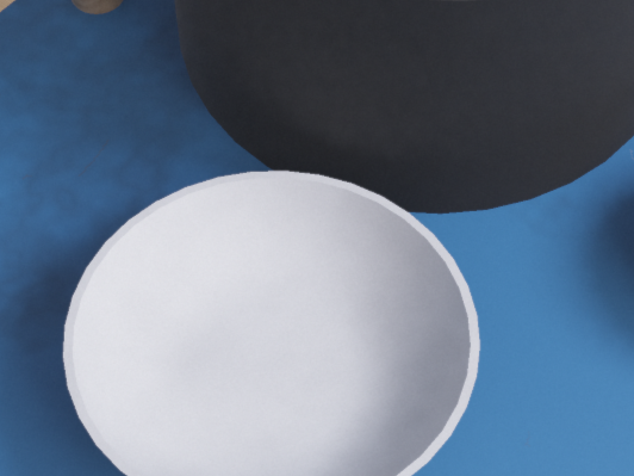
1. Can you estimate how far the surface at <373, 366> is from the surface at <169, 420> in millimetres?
71 millimetres.
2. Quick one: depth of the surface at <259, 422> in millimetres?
609 millimetres.
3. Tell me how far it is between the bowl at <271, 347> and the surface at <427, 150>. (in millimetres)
86 millimetres.
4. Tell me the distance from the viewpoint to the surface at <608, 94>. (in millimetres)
639 millimetres.
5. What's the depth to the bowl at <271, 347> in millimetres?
627 millimetres.
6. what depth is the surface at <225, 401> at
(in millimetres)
614 millimetres.
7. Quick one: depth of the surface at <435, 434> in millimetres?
581 millimetres.
